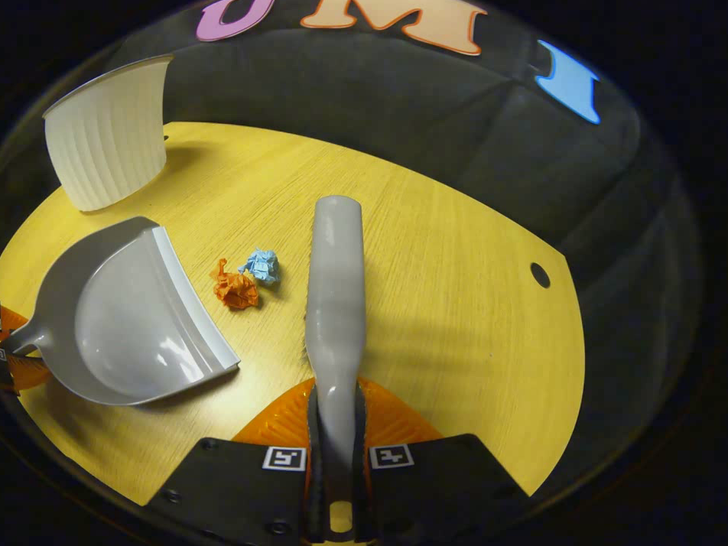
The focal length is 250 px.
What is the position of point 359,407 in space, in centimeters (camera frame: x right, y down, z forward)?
(0.0, 6.6, 9.6)

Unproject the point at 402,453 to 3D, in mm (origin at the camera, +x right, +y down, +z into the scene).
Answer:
(15, 62, 59)

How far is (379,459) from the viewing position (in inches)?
2.21

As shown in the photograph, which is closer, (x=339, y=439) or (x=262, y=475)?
(x=262, y=475)

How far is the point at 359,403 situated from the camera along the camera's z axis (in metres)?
0.098

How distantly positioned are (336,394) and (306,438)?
0.028 metres

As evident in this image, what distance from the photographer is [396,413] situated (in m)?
0.090

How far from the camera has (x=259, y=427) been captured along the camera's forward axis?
0.073 meters

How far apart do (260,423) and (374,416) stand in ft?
0.153

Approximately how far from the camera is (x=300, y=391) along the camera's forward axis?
0.105 m

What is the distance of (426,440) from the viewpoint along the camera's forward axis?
0.233 feet

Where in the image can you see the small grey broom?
(336, 295)

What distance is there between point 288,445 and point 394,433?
3.9cm

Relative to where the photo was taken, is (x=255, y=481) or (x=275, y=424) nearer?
(x=255, y=481)

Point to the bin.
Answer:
(108, 142)

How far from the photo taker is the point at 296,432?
2.87 inches

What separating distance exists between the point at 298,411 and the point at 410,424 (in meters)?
0.047

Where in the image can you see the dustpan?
(140, 316)

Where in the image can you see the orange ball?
(235,290)

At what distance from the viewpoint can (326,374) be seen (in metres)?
0.100
